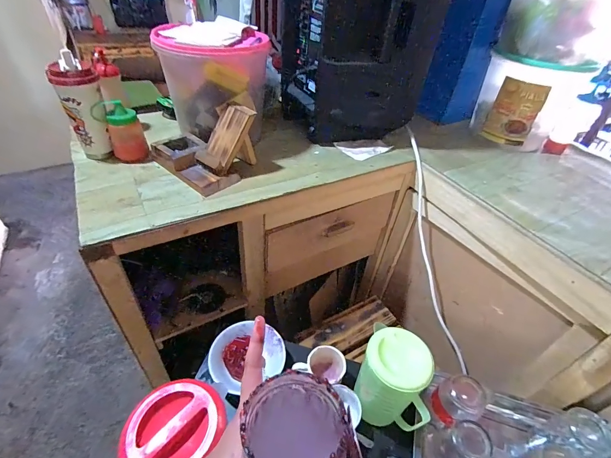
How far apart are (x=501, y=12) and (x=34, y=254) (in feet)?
7.800

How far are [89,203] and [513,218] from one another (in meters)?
0.867

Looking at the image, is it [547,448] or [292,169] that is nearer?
[547,448]

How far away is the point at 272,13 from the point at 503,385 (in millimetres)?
1337

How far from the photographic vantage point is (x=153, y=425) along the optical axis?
0.419 metres

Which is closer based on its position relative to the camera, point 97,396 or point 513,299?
point 513,299

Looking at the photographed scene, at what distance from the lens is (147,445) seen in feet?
1.310

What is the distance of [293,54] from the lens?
0.855m

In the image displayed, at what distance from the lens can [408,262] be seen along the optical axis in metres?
1.008

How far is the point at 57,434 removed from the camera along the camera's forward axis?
3.888ft

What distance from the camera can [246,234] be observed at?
70.7 centimetres

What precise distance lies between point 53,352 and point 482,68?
6.579 feet

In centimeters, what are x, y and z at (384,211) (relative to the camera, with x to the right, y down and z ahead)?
(23.7, -5.3, 95.6)

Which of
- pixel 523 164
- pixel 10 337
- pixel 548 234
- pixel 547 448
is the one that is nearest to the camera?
pixel 547 448

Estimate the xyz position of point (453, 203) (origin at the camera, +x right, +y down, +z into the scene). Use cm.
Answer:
(36.7, -6.3, 79.0)

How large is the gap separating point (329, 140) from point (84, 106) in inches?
22.31

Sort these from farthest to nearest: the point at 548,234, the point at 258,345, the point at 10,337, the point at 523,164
the point at 10,337 → the point at 523,164 → the point at 548,234 → the point at 258,345

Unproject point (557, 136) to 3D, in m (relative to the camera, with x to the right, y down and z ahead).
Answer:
(0.749, -0.275, 0.945)

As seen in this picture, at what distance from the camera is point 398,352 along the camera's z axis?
54.2cm

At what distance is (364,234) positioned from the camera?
978 millimetres

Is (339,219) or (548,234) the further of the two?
(339,219)

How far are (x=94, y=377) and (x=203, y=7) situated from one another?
1.639 metres

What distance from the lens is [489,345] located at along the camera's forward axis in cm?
83.4
